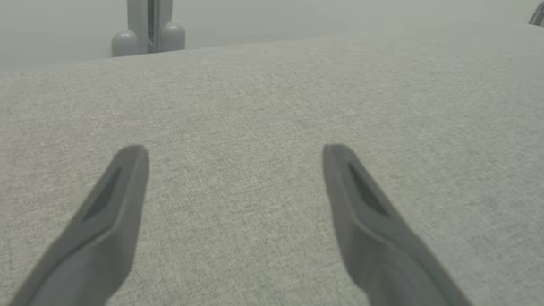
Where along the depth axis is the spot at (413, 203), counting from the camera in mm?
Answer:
approx. 239 millimetres
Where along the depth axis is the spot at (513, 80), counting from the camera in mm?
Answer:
approx. 395 millimetres
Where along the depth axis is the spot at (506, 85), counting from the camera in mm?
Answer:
approx. 382 millimetres
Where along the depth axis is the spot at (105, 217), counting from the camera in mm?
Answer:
approx. 82 millimetres
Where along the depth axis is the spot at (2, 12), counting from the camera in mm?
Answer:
approx. 506 millimetres
